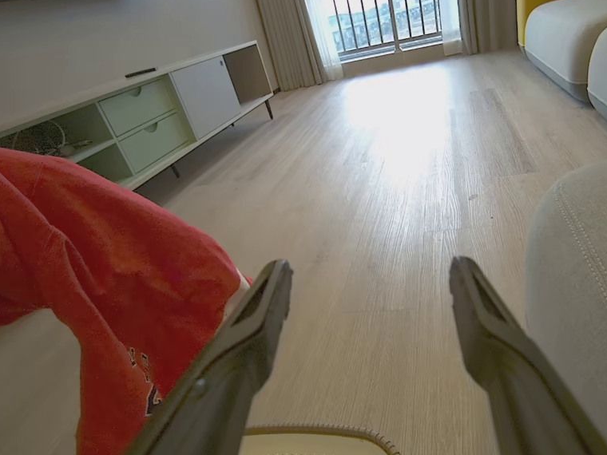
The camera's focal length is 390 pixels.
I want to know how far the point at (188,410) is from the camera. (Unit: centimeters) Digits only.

7.0

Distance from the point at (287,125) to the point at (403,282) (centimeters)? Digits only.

182.3

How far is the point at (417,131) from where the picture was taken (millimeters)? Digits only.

1778

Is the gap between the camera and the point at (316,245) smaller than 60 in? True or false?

True

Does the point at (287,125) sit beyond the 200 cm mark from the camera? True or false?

True

